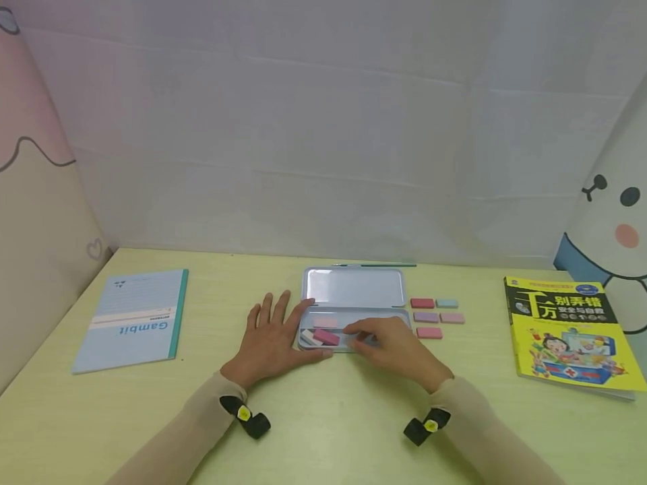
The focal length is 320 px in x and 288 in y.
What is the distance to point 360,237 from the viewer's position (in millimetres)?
660

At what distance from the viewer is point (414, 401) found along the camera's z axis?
511 mm

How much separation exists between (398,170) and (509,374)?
1.370 feet

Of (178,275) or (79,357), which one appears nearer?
(79,357)

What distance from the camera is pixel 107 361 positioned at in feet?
1.696

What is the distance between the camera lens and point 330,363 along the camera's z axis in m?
0.522

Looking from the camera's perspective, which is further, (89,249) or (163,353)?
(89,249)

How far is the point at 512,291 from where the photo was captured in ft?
2.092

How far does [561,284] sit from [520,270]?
81 millimetres

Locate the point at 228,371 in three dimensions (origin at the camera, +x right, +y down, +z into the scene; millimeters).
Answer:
(-135, 203, 464)

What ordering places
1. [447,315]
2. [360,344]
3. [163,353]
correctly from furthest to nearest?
[447,315] > [163,353] > [360,344]

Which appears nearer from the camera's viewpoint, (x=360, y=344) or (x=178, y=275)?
(x=360, y=344)

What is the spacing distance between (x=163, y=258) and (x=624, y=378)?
2.818 feet

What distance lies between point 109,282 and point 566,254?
953 millimetres

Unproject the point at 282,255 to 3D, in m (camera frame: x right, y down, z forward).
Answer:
(-0.089, 0.030, 0.710)

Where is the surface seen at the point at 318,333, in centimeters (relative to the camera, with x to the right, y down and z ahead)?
(-0.8, 17.2, 54.8)

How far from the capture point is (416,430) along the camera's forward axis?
418 millimetres

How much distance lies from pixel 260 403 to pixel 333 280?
0.252 m

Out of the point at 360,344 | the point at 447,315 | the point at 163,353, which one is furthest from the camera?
the point at 447,315

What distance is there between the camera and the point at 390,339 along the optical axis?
17.37 inches

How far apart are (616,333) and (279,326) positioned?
1.881 feet

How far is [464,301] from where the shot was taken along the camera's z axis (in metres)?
0.624

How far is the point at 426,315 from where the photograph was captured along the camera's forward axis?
0.596 meters
